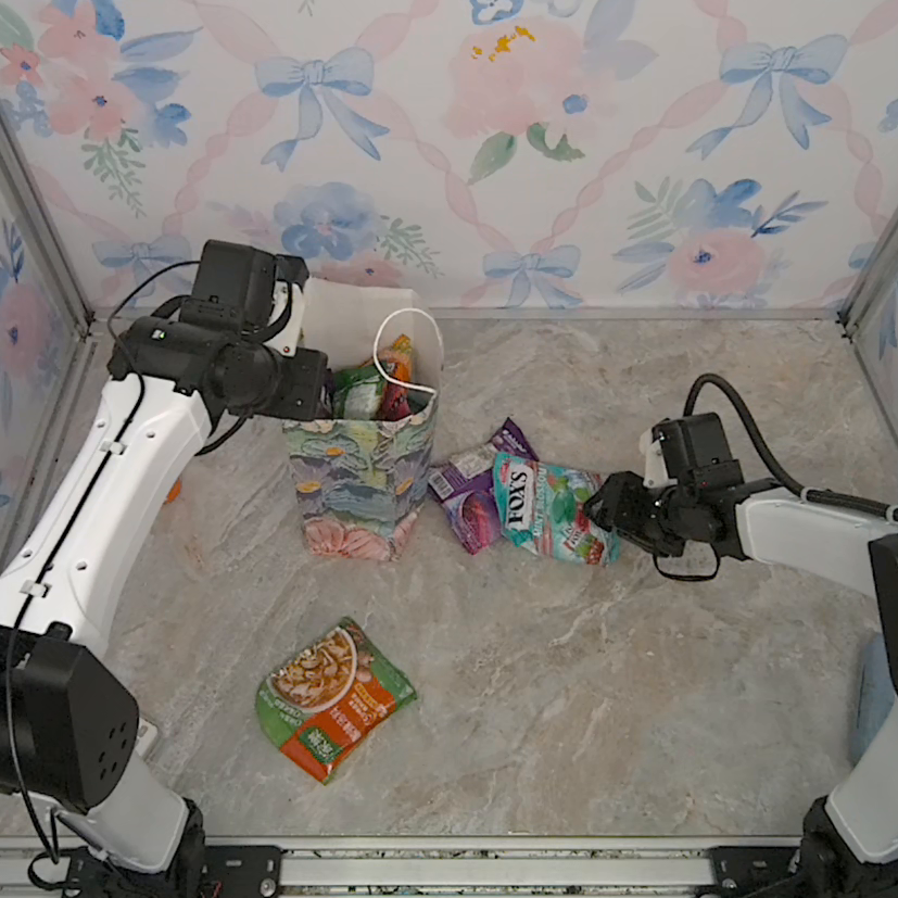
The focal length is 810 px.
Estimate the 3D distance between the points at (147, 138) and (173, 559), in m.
0.533
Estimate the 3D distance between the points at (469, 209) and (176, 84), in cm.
41.0
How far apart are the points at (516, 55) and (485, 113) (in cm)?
8.3
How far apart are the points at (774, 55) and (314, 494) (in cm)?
74.6
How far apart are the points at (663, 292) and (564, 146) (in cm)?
31.5
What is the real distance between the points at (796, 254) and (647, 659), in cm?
65.0
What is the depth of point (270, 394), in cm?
69.4
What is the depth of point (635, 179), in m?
1.101
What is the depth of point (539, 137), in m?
1.049
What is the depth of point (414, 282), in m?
1.225
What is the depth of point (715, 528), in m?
0.730
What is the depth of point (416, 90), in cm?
99.9
